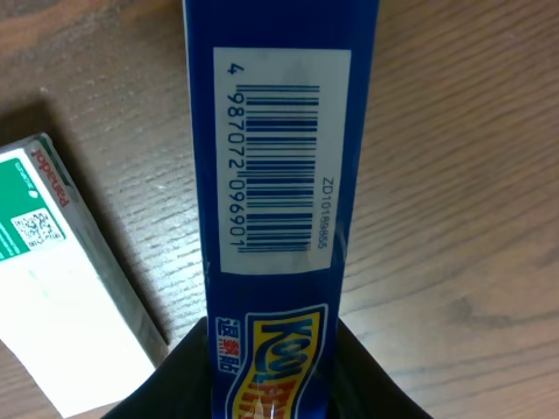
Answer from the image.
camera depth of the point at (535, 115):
16.9 cm.
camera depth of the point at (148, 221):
16.4 cm.
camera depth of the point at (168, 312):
18.5 cm.
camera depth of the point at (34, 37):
13.0 cm.
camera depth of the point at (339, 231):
6.4 cm.
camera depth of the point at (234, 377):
7.0 cm.
